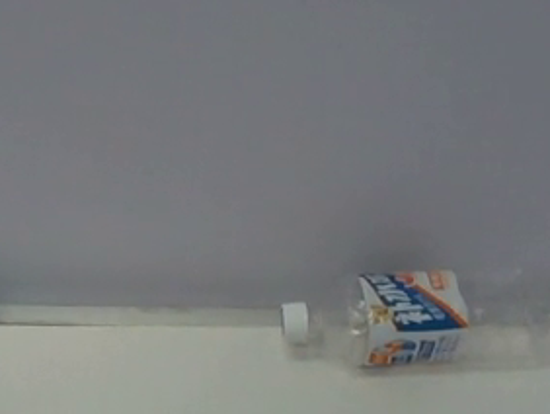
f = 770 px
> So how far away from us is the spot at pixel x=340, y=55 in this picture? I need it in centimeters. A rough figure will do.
52 centimetres
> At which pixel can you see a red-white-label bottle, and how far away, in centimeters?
x=412, y=321, 53 centimetres
